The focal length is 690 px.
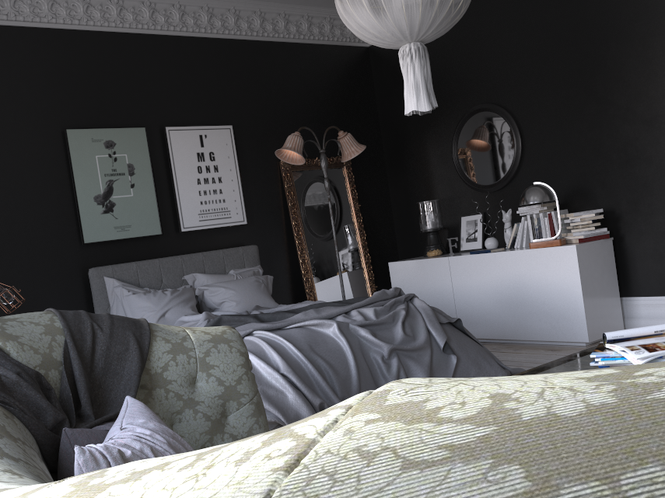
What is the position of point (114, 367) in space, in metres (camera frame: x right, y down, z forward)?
(-0.73, 0.40, 2.28)

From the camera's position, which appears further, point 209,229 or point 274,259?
point 274,259

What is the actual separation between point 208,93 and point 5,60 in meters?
1.97

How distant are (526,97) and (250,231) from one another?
10.2ft

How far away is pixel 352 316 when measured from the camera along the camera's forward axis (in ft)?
16.3

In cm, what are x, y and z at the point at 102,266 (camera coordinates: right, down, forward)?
(-211, 16, 626)

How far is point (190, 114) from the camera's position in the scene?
7.06m

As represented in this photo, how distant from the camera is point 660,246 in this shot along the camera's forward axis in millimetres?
5981

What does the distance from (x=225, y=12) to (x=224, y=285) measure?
2989mm

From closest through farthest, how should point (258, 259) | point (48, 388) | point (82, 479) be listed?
point (82, 479) → point (48, 388) → point (258, 259)

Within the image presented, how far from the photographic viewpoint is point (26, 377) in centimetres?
184

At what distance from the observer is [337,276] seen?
7.85 metres

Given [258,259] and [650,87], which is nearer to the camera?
[650,87]

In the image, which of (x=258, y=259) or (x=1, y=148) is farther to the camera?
(x=258, y=259)

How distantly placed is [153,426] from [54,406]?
0.31 meters

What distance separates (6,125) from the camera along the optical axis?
6.00 m

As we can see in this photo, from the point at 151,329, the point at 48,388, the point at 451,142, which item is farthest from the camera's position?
the point at 451,142

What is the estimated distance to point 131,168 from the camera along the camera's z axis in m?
6.59

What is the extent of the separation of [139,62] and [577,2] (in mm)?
4145

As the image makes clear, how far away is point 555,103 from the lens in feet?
21.7

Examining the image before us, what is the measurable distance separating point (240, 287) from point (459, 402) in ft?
20.3

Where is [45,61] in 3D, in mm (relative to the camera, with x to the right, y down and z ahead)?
(-2605, -1700, 6241)

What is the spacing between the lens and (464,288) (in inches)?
273
